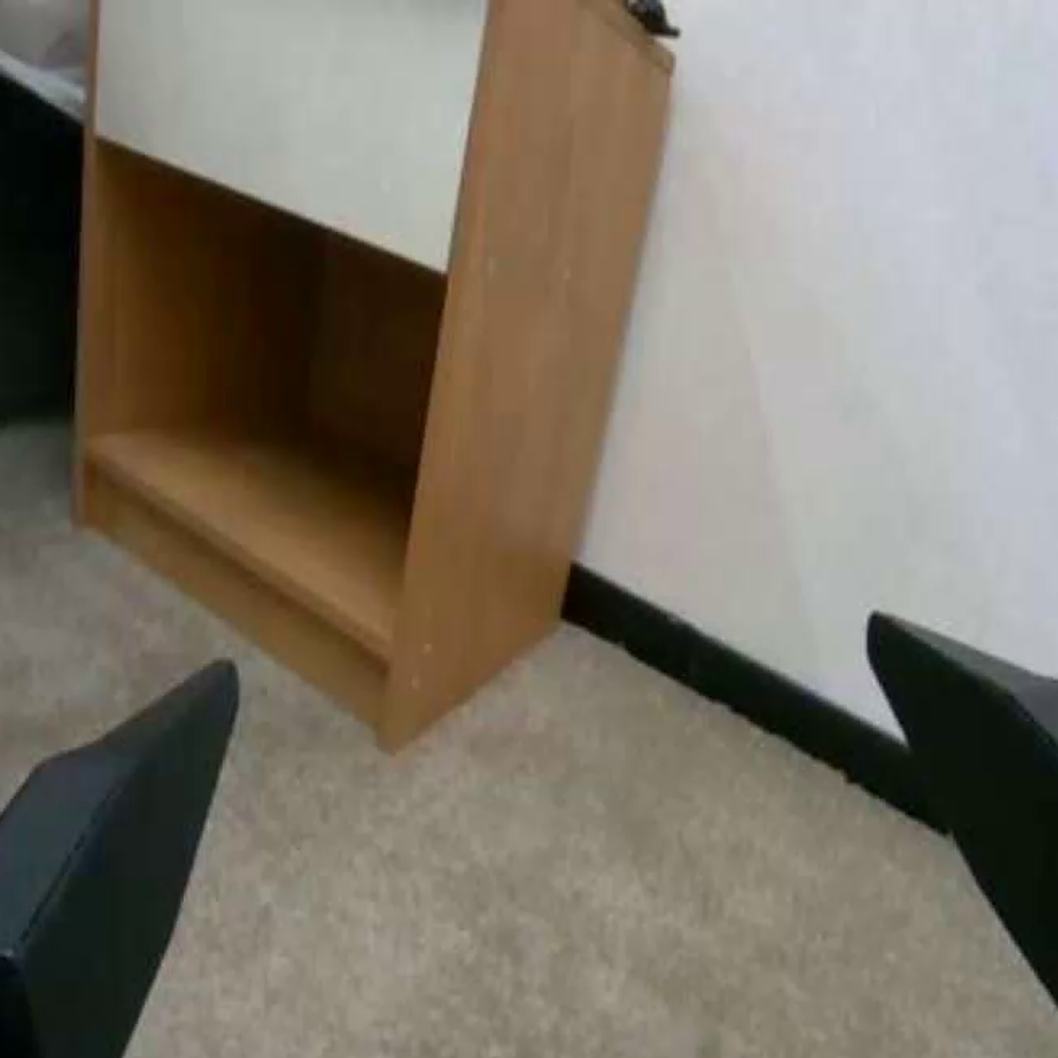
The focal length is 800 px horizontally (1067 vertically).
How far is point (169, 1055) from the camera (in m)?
0.387
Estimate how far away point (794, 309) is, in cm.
72.6
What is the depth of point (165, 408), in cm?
81.3
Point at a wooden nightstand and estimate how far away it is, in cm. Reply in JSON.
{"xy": [366, 211], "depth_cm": 54.7}
